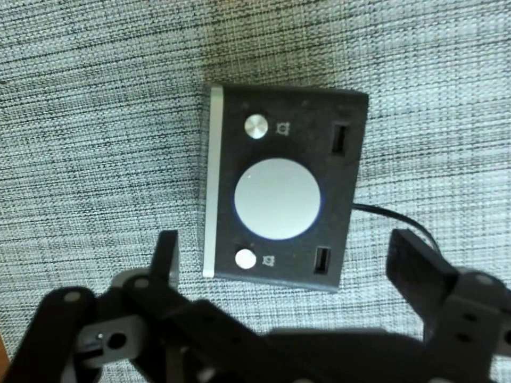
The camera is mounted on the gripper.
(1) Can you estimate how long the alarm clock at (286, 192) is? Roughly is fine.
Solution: 9 centimetres
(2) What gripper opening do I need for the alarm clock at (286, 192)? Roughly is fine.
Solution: 7 centimetres
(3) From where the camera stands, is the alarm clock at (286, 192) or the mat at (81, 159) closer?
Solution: the alarm clock
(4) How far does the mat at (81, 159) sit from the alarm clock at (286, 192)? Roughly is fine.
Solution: 15 centimetres
